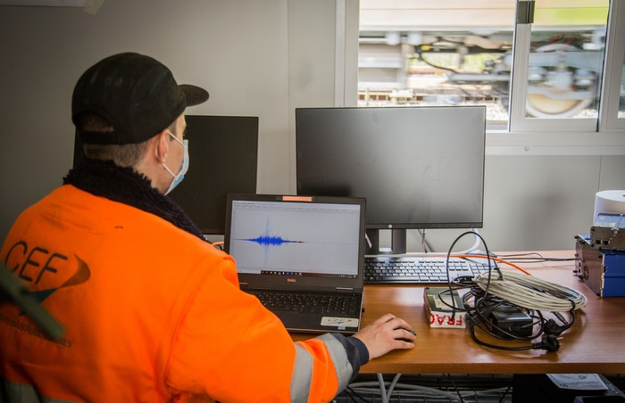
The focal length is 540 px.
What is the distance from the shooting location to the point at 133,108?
0.98 metres

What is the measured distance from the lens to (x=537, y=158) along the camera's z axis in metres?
2.16

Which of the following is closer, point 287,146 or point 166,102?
point 166,102

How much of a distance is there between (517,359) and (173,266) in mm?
818

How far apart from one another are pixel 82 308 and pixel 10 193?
5.06 ft

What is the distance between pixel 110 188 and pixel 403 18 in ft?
5.62

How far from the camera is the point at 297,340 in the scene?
51.9 inches

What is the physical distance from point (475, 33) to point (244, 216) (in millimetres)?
1444

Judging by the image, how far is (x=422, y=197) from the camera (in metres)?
1.76

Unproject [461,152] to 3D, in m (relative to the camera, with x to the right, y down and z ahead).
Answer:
(0.47, -0.15, 1.73)

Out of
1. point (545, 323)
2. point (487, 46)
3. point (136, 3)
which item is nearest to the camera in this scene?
point (545, 323)

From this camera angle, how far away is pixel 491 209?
220 centimetres

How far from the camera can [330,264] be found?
60.6 inches

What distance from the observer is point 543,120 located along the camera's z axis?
217 cm

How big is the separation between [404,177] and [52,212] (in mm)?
1108

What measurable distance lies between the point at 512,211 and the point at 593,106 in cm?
54

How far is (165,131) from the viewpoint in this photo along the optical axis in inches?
41.5

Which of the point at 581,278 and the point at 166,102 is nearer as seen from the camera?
the point at 166,102

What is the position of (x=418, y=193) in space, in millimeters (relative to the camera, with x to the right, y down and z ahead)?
(342, -27, 1760)

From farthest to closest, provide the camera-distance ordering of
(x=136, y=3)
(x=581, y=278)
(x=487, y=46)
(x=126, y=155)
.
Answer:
(x=487, y=46)
(x=136, y=3)
(x=581, y=278)
(x=126, y=155)

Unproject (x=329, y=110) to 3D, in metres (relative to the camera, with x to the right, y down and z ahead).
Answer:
(0.06, -0.29, 1.73)

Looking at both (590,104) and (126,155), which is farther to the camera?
(590,104)

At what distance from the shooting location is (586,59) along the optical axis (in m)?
2.19
